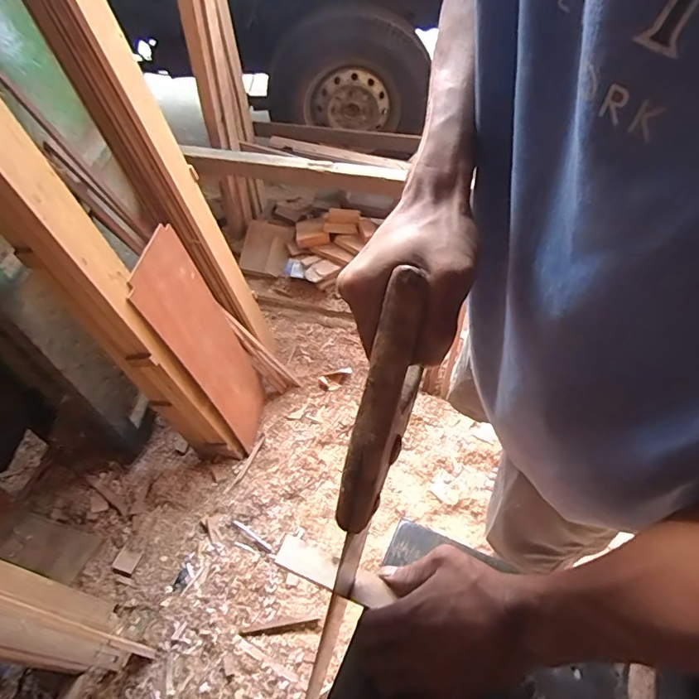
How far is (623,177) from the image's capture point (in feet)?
0.58

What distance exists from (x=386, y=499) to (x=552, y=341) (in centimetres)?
101.0

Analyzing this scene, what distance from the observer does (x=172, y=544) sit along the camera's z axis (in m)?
1.17

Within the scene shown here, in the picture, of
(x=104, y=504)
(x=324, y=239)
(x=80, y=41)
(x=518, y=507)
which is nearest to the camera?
(x=518, y=507)

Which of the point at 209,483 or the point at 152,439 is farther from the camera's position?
the point at 152,439

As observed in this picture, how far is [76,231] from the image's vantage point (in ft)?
2.51

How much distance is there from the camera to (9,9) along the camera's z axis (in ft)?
2.96

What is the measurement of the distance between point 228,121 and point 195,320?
0.69 m

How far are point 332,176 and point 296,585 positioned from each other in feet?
3.97

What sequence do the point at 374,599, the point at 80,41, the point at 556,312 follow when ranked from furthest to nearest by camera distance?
1. the point at 80,41
2. the point at 374,599
3. the point at 556,312

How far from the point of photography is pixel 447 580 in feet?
1.16

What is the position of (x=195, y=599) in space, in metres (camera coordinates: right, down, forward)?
(-0.342, 0.553, 1.070)

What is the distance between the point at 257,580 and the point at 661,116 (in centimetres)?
114.7

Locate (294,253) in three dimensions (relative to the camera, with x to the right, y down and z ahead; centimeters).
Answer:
(-19.0, -33.3, 167.1)

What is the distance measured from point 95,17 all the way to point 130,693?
1268 mm

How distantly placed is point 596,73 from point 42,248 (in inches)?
32.63

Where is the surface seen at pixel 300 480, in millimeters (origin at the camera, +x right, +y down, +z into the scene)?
(-127, 339, 1250)

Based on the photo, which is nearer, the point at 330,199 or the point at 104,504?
the point at 104,504

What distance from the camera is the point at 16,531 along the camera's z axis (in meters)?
1.19

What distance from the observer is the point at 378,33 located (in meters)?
1.75

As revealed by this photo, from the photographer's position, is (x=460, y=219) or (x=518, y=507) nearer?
(x=460, y=219)

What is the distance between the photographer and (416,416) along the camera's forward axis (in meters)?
1.35

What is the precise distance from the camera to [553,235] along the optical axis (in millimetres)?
244
